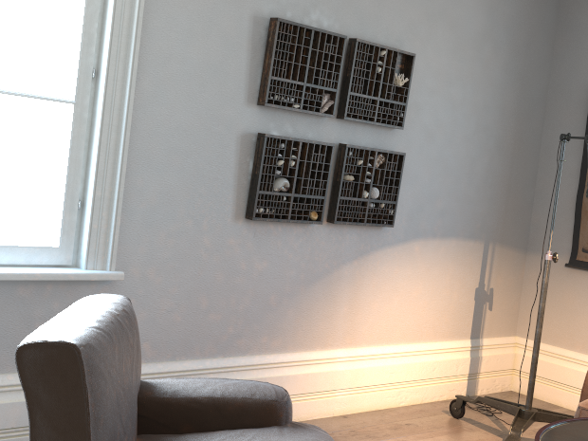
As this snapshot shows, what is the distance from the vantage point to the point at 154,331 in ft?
12.3

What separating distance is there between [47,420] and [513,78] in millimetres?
4044

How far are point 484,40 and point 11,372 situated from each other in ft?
11.0

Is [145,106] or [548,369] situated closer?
[145,106]

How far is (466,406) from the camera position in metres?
5.13

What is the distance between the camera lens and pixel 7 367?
10.8 feet

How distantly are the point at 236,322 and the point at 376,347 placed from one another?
41.2 inches

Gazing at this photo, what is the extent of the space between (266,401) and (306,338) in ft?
5.30

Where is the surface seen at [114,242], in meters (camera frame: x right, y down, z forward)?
(-0.75, 0.09, 3.50)

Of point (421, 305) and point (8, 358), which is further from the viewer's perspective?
point (421, 305)

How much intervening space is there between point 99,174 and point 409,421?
7.45ft

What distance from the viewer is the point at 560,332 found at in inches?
216

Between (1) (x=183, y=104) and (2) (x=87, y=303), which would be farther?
(1) (x=183, y=104)

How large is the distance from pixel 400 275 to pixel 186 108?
5.81 feet

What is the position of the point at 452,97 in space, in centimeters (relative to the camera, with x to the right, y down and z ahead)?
(93, -72, 496)

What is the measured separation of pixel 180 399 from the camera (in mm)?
2780

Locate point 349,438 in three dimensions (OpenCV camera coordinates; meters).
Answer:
(0.27, 1.08, 4.21)

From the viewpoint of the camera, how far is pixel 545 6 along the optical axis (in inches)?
216

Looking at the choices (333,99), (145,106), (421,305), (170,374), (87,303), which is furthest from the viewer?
(421,305)

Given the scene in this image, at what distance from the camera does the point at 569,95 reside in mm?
5515

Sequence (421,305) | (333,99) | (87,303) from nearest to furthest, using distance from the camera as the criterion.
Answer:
(87,303), (333,99), (421,305)

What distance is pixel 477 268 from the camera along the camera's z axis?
5.34 meters

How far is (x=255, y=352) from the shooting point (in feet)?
13.7
